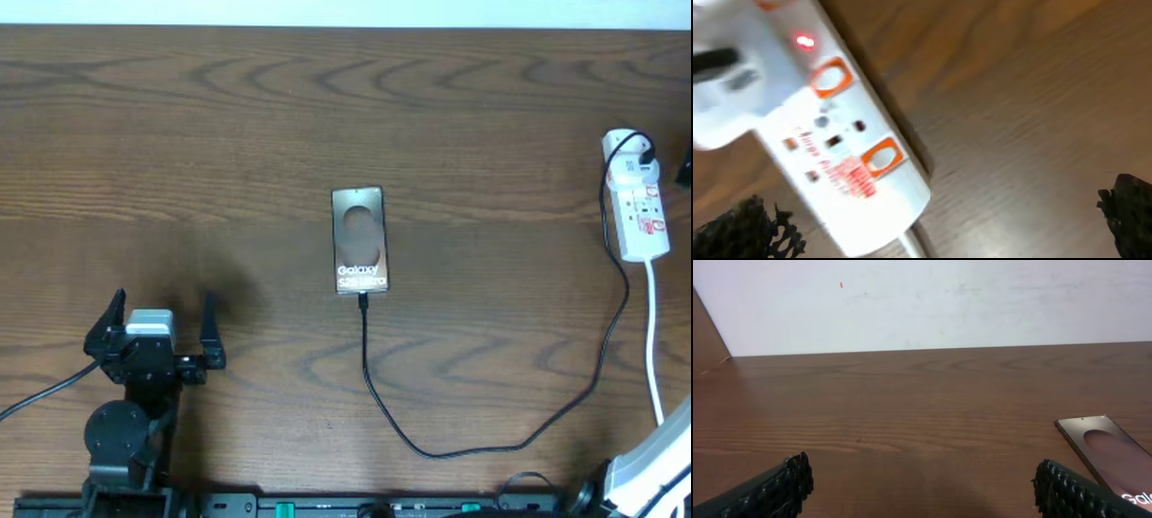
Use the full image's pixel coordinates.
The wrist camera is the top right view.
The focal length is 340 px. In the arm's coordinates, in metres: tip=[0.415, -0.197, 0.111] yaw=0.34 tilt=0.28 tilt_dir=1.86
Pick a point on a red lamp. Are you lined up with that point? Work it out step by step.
Red lamp: pixel (804, 39)
Going straight down, the gripper lands at: (925, 119)
Error right in the picture ≈ -0.065 m
Error up in the picture ≈ 0.048 m
Picture right, in the arm's axes = (cos(yaw), sin(yaw)) = (cos(0.34), sin(0.34)) = (0.943, 0.333)
Picture up, in the arm's axes = (-sin(yaw), cos(yaw)) = (-0.333, 0.943)
Move = error right × picture right + error up × picture up = -0.065 × (0.943, 0.333) + 0.048 × (-0.333, 0.943) = (-0.077, 0.024) m
Target = tip + move = (0.415, -0.197) + (-0.077, 0.024) = (0.338, -0.173) m
Distance to move = √((-0.077)² + 0.024²) = 0.081 m
Lined up (within 0.02 m)? 0.081 ≥ 0.02, so no
